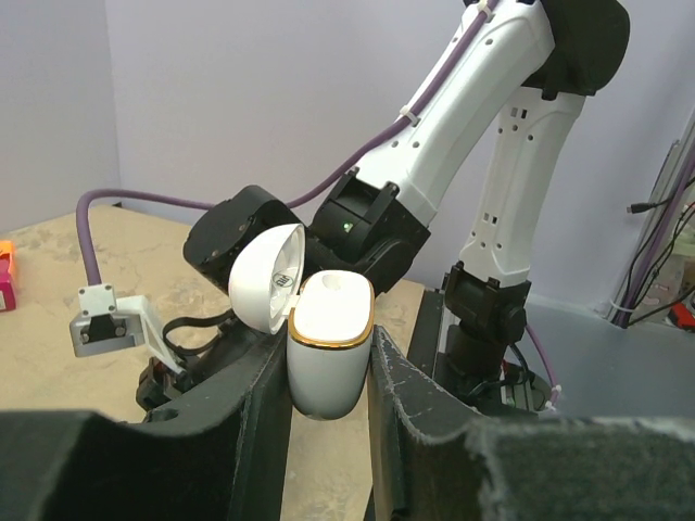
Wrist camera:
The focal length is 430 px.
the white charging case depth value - 116 mm
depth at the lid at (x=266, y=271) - 115 mm
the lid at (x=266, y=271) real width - 21 mm
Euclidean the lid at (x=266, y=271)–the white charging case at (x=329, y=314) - 21 mm
